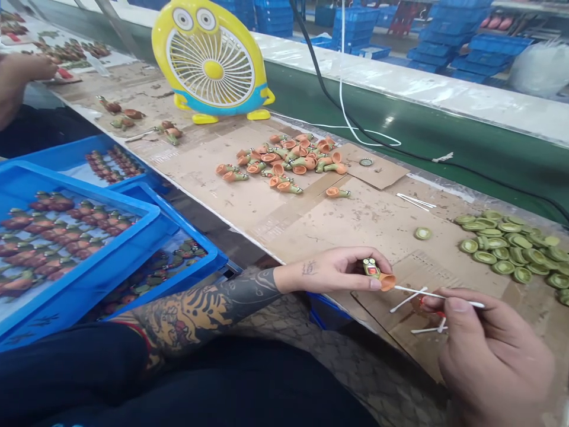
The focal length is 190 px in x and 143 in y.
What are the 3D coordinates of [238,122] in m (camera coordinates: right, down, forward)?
(-0.136, -0.365, 0.577)

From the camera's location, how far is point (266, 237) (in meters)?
0.348

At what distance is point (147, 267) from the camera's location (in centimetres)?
55.7

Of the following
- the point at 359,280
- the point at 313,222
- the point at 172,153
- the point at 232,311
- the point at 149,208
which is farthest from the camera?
the point at 172,153

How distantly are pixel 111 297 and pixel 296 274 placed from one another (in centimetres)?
58.4

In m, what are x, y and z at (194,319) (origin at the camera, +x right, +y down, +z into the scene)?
(-0.116, 0.183, 0.250)

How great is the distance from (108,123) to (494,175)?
1.082 metres

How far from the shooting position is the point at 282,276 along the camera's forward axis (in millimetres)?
251

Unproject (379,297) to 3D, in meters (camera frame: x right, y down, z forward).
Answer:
(0.143, 0.167, 0.266)

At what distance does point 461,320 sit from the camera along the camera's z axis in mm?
148

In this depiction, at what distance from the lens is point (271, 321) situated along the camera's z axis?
37.5 cm

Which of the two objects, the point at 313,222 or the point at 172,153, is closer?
the point at 313,222

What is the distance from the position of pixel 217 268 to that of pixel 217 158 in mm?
386

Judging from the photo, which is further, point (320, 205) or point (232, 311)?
point (320, 205)

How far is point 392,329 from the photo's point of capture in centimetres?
24.4

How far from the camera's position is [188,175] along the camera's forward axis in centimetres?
45.0

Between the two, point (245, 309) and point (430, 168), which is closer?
point (245, 309)

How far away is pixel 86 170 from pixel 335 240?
1.056 metres

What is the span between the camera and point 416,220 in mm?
346

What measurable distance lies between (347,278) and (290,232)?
0.534ft

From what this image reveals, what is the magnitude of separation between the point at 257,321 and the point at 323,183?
0.403m

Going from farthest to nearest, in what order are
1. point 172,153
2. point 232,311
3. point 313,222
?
point 172,153
point 313,222
point 232,311

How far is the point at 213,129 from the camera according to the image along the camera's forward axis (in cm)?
56.1
